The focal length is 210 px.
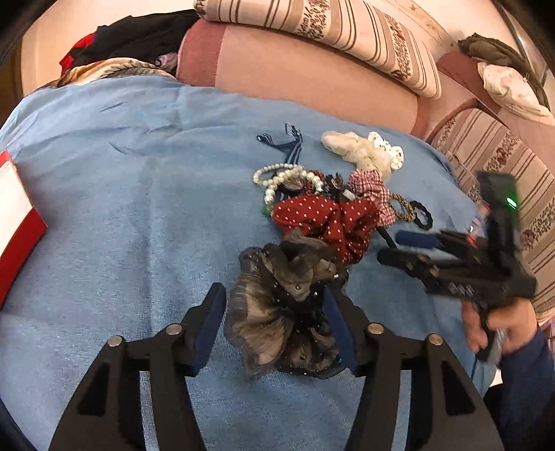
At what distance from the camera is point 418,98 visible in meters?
0.493

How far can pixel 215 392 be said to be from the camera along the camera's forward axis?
10.6 cm

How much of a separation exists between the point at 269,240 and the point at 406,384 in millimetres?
199

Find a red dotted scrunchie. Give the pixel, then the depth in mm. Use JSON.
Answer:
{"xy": [330, 222], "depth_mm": 168}

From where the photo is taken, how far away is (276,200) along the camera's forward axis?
21.8cm

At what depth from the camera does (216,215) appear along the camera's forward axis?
18.6 centimetres

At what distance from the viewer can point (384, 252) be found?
192mm

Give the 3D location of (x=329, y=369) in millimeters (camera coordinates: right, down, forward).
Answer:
(32, 84, 107)

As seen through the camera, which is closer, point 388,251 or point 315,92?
point 388,251

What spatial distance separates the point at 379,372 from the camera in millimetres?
50

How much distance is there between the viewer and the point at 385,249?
19.2cm

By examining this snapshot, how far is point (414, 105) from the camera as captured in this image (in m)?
0.500

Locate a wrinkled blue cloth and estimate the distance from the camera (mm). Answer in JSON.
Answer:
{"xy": [121, 207], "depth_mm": 155}

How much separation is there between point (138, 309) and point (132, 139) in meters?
0.210

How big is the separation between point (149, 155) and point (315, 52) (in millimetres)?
457

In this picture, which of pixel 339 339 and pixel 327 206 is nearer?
pixel 339 339

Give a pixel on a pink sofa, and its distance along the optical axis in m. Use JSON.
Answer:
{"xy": [295, 76], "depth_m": 0.409}

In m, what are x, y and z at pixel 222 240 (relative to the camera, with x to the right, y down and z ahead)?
(-0.045, 0.007, 0.175)

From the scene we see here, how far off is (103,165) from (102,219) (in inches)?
3.17

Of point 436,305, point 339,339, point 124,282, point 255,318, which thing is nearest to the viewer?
point 339,339

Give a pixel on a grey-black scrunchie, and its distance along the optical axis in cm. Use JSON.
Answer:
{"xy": [284, 308], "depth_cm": 11.2}
